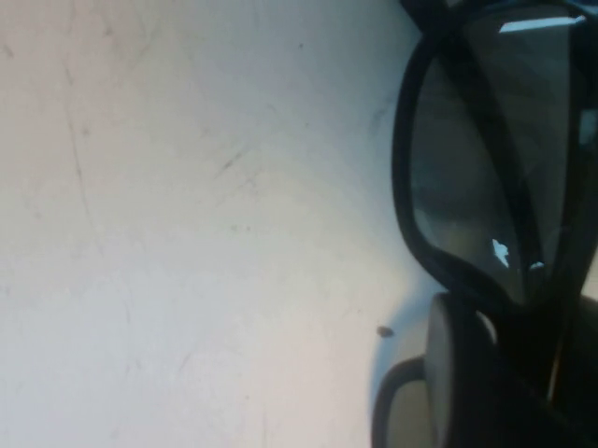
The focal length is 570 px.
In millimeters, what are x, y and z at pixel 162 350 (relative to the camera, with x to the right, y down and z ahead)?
(-36, 31, 154)

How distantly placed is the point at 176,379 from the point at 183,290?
1.06 inches

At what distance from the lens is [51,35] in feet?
0.423

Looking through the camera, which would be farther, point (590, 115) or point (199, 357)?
point (199, 357)

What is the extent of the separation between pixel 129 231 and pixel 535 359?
0.325 ft

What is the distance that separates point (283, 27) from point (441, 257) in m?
0.065

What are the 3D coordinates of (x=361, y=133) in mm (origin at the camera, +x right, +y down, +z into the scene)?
(15, -24, 133)

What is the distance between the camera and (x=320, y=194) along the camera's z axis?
0.138 m

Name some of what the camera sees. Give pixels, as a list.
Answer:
- glasses (486, 168)

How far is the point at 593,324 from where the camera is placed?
0.099m

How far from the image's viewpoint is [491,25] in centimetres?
12.2

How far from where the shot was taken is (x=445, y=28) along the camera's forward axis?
0.404ft

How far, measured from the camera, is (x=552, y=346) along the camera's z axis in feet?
0.377

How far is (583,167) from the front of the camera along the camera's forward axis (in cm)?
12.8

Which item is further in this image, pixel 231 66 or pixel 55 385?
pixel 55 385

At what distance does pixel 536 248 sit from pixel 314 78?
66 mm

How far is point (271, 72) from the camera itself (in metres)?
0.130
